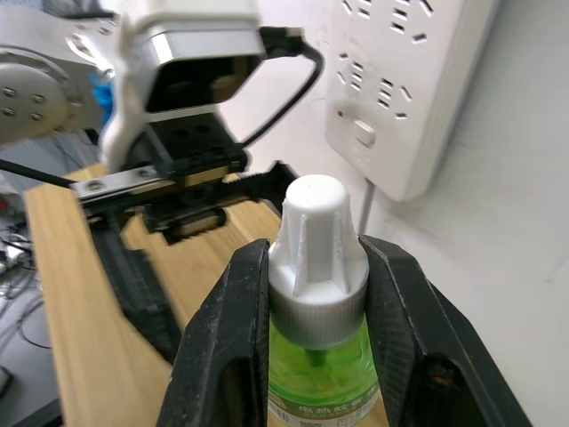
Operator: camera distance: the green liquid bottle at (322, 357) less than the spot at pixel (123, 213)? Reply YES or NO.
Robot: YES
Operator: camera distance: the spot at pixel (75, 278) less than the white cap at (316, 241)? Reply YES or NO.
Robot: NO
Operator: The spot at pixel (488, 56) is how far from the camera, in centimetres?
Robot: That's 16.6 centimetres.
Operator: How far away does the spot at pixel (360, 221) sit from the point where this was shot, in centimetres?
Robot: Around 31.8 centimetres.
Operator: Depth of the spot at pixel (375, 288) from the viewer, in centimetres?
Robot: The camera is 8.1 centimetres from the spot at pixel (375, 288).
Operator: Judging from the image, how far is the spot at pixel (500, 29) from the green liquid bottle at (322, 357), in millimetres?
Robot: I'd say 164 millimetres.
